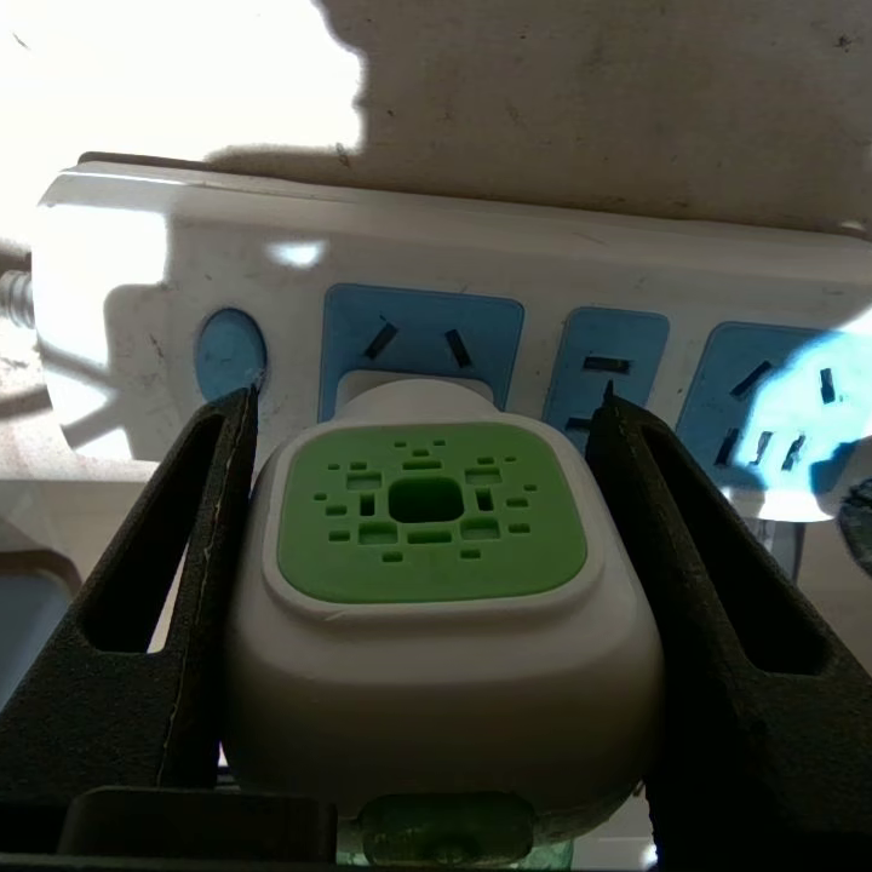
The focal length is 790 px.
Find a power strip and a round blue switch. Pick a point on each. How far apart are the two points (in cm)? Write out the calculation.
Power strip: at (774, 334), depth ~ 13.7 cm
Round blue switch: at (230, 346), depth ~ 14.1 cm
Difference in the image plane ~ 9.6 cm
Depth difference = 14.1 - 13.7 = 0.4 cm
Distance = sqrt(difference in the image plane**2 + depth difference**2) = sqrt(9.6**2 + 0.4**2) = 9.6 cm
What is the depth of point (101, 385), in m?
0.149
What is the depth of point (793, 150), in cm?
14.9
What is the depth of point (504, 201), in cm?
15.7
